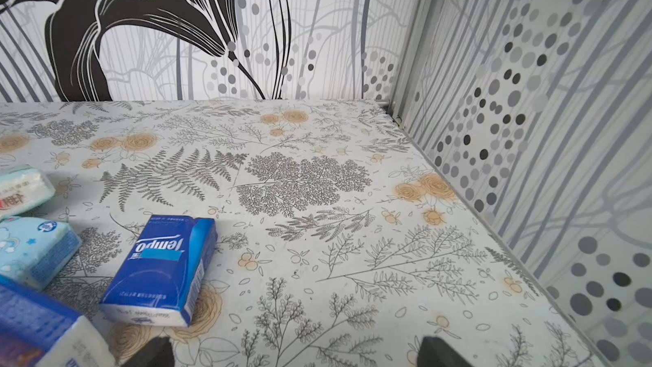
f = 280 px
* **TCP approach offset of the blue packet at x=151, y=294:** 6.4 cm
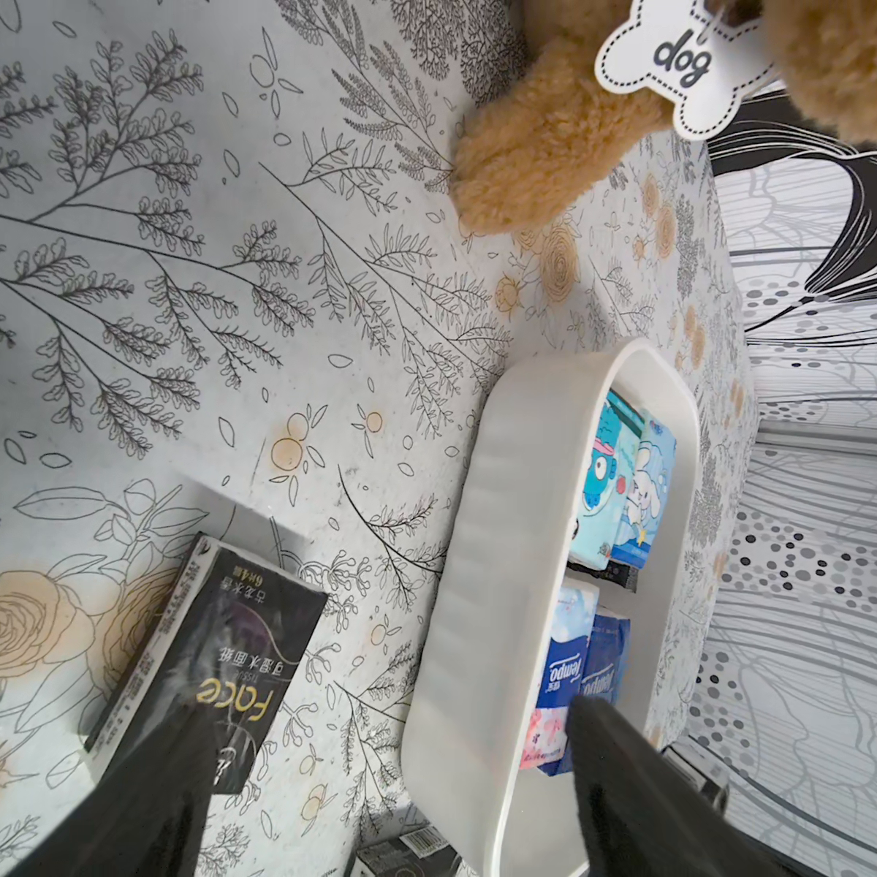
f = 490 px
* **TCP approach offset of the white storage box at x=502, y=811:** 4.5 cm
